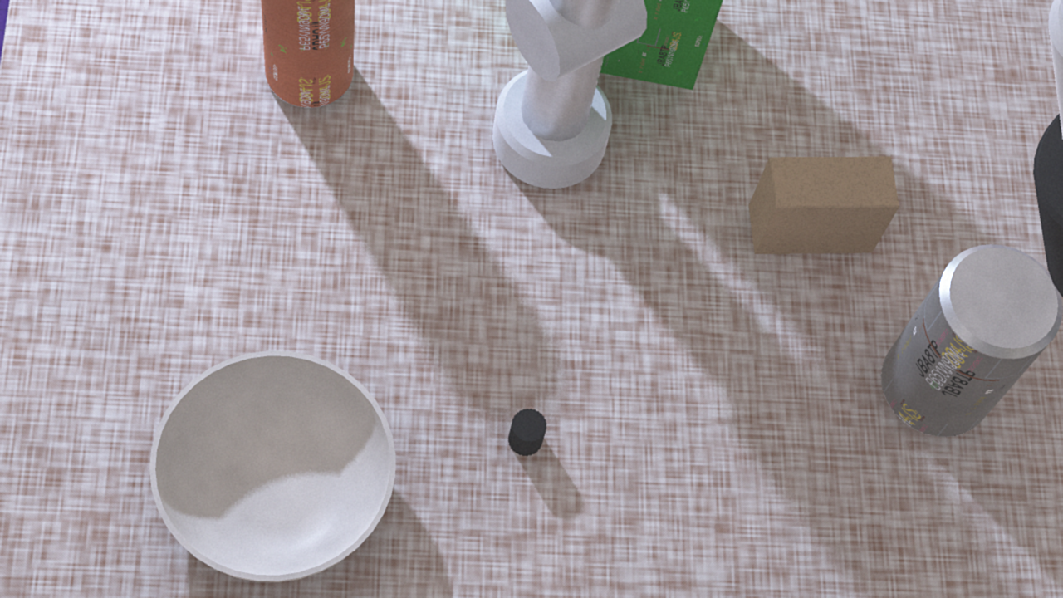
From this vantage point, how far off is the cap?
About 1.015 m.
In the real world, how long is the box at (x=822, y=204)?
About 0.091 m.
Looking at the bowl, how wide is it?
About 0.127 m.
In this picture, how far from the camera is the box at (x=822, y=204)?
About 1.051 m.
